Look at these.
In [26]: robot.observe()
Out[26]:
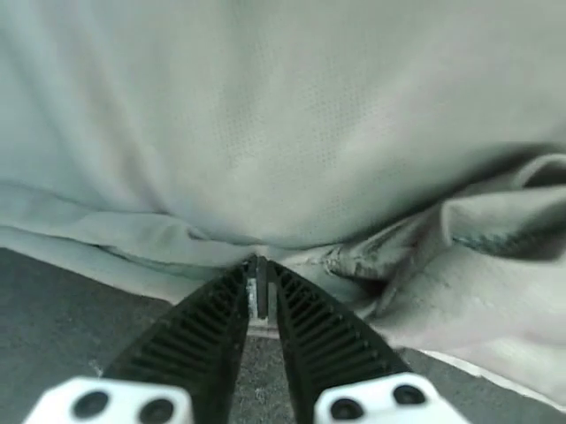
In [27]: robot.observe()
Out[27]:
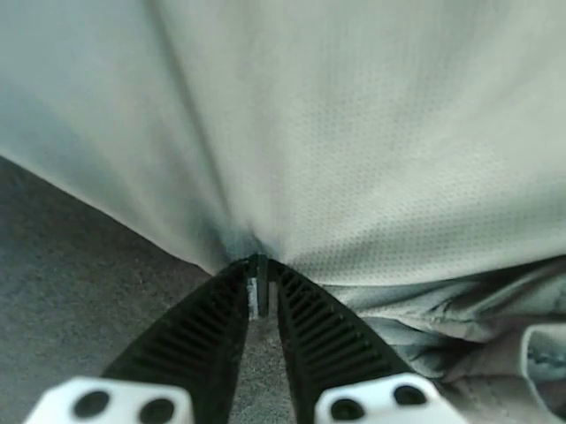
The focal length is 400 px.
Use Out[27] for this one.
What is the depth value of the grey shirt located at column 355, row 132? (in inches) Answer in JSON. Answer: {"answer_in": 5.6}
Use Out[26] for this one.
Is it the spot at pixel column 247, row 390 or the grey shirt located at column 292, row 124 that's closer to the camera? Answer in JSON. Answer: {"answer": "grey shirt located at column 292, row 124"}
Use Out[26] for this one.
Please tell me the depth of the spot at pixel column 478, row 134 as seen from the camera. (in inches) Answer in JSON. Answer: {"answer_in": 4.9}
